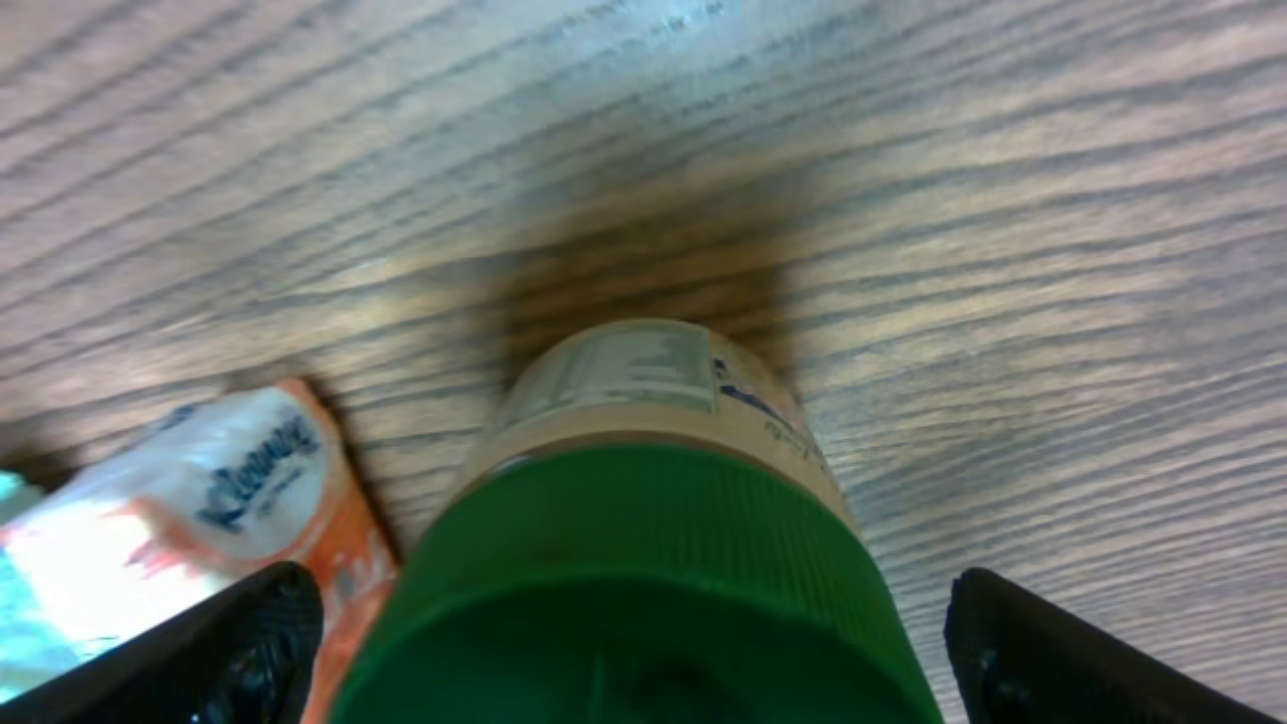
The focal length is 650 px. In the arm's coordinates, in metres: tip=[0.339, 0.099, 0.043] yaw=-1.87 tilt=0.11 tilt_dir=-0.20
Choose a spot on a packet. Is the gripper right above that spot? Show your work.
Packet: pixel (226, 499)
Spot straight below the gripper: (641, 445)
Gap right in the picture ~ -0.070 m
Gap up in the picture ~ 0.006 m, ignoring height (the point only appears below the landing spot because of the viewpoint)
Picture right, in the arm's axes = (cos(yaw), sin(yaw)) = (cos(-1.87), sin(-1.87)) = (-0.295, -0.956)
Picture up, in the arm's axes = (-sin(yaw), cos(yaw)) = (0.956, -0.295)
Move = gap right * picture right + gap up * picture up = -0.070 * (-0.295, -0.956) + 0.006 * (0.956, -0.295) = (0.026, 0.065) m
Goal = tip + move = (0.339, 0.099) + (0.026, 0.065) = (0.365, 0.164) m
Length of the move = sqrt(0.026**2 + 0.065**2) = 0.070 m
Lined up (within 0.02 m)? 0.070 >= 0.02, so no
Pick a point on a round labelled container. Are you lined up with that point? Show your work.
Round labelled container: pixel (640, 584)
Spot straight below the gripper: (641, 445)
Gap right in the picture ~ 0.000 m
Gap up in the picture ~ 0.026 m, ignoring height (the point only appears below the landing spot because of the viewpoint)
Picture right, in the arm's axes = (cos(yaw), sin(yaw)) = (cos(-1.87), sin(-1.87)) = (-0.295, -0.956)
Picture up, in the arm's axes = (-sin(yaw), cos(yaw)) = (0.956, -0.295)
Move = gap right * picture right + gap up * picture up = 0.000 * (-0.295, -0.956) + 0.026 * (0.956, -0.295) = (0.025, -0.008) m
Goal = tip + move = (0.339, 0.099) + (0.025, -0.008) = (0.364, 0.091) m
Length of the move = sqrt(0.025**2 + (-0.008)**2) = 0.026 m
Lined up (within 0.02 m)? 0.026 >= 0.02, so no
